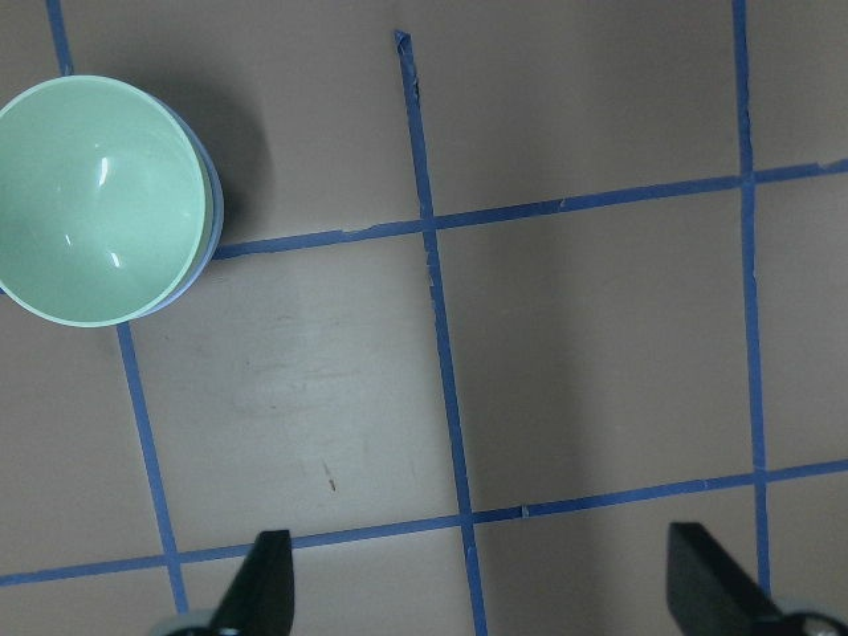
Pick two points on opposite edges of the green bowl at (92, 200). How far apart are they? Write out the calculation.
Physical size ~ 15.0 cm
Edges: (111, 78), (111, 325)
Size in pixels = 325 - 78 = 247 px
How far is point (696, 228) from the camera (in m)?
0.465
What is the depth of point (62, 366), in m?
0.471
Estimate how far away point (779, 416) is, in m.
0.487
